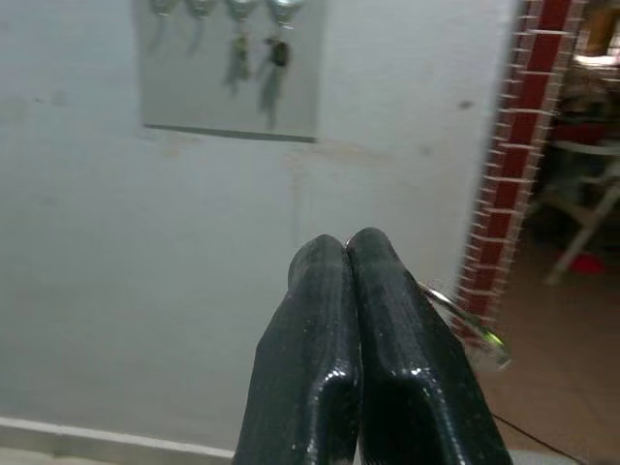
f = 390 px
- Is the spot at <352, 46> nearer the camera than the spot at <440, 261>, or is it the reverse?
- the spot at <352, 46>
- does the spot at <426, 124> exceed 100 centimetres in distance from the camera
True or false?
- false
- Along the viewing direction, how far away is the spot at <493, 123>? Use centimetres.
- 59.1 centimetres
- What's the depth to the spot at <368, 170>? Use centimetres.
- 65.0 centimetres
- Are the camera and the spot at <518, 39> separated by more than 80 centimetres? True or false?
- false
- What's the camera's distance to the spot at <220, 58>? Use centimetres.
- 60.2 centimetres
